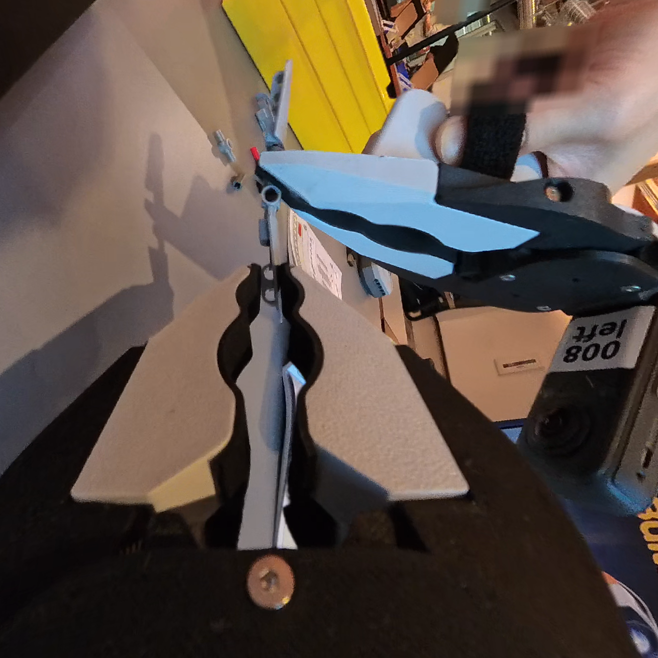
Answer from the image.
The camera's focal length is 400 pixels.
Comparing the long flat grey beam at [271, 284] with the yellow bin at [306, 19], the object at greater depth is the yellow bin.
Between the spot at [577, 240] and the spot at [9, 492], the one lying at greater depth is the spot at [577, 240].
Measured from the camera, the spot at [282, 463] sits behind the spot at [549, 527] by 7.1 inches.
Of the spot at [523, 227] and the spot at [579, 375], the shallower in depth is the spot at [523, 227].
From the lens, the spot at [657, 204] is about 194.6 inches away.
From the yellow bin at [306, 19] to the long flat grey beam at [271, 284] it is 12.7 inches.
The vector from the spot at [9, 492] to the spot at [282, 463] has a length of 7.8 inches.
